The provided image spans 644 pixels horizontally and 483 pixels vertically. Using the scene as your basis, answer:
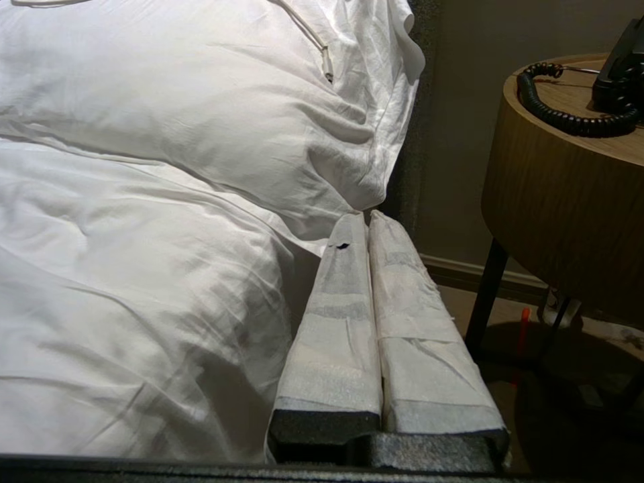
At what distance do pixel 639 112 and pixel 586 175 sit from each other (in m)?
0.11

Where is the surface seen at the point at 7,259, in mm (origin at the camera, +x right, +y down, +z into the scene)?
(-216, 12, 296)

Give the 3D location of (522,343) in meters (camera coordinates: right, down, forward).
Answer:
(0.440, 0.224, 0.939)

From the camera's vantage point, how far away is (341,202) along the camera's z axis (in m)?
0.39

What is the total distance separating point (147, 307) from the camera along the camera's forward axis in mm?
271

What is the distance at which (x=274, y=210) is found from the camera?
0.38 metres

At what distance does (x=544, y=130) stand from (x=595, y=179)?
0.07 meters

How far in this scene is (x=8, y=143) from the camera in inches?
17.99

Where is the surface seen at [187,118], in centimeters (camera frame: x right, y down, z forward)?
(-11.7, -10.7, 37.8)

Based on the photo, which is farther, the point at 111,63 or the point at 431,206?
the point at 431,206

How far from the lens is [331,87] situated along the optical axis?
0.48 m

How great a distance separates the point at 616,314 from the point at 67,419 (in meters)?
0.47

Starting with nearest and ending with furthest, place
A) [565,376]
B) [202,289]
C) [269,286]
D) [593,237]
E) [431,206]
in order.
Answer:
[202,289], [269,286], [593,237], [565,376], [431,206]

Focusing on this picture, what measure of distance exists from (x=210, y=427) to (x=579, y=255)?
1.223 feet

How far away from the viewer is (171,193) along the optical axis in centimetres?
36.6

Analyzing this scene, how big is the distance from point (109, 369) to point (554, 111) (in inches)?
17.50

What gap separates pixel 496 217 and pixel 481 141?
1.352 ft

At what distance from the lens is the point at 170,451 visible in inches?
10.06

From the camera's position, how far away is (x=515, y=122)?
0.46 meters

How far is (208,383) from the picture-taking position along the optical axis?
0.28m

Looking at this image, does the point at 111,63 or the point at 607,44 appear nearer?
the point at 111,63

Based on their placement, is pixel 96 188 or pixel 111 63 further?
pixel 111 63

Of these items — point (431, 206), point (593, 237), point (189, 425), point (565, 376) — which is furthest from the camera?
point (431, 206)
